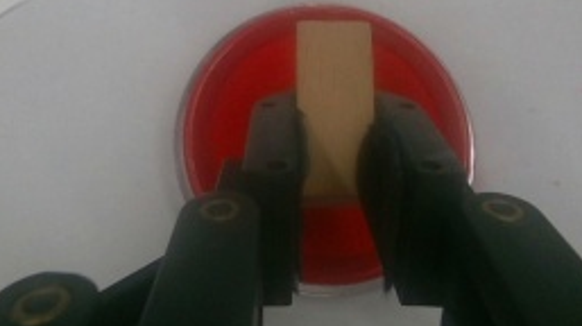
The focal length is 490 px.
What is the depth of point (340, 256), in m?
0.122
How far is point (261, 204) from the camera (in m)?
0.076
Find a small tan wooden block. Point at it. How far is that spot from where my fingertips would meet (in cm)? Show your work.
Where the fingertips would meet: at (332, 148), depth: about 11.2 cm
Small tan wooden block: at (336, 89), depth: about 9.6 cm
Ahead = object depth - fingertip depth = 9.6 - 11.2 = -1.6 cm
Right of the fingertips: about -0.1 cm
Down from the fingertips: about -1.2 cm
Straight-line distance = sqrt(ahead^2 + right^2 + down^2) = sqrt((-1.6)^2 + (-0.1)^2 + (-1.2)^2) = 2.0 cm
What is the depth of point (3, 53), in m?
0.145
